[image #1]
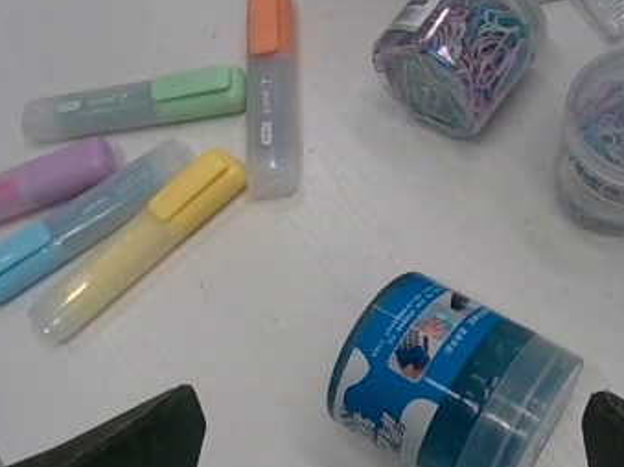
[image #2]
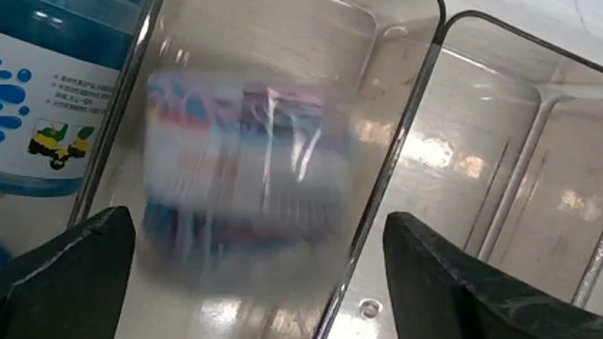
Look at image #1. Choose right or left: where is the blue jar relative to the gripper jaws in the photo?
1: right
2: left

1

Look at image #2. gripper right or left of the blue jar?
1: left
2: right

2

